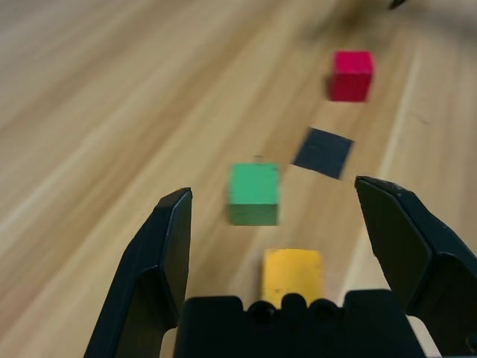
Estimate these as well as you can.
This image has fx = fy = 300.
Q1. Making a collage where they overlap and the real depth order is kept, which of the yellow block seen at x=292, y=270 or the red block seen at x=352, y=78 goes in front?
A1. the yellow block

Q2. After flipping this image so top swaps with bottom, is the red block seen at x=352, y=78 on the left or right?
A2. right

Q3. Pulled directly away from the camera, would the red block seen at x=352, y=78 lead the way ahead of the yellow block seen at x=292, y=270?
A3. yes

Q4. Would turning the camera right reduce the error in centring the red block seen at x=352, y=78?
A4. yes

